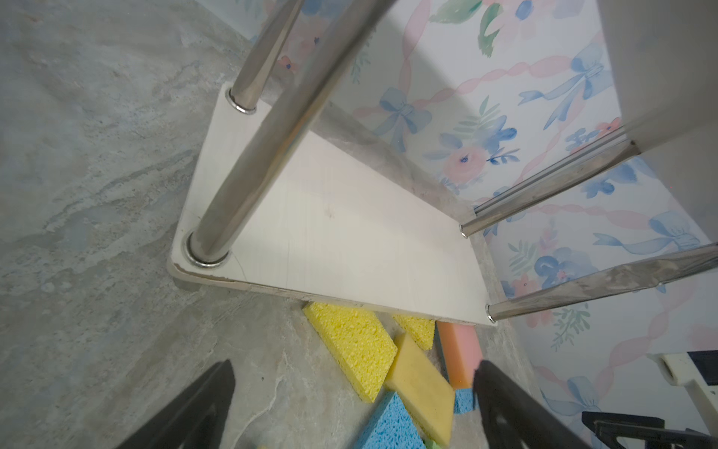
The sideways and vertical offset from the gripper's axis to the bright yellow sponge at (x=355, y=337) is 0.1 in to the right and 5.8 in down.
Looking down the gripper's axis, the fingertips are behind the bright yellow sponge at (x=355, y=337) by 5.7 in.
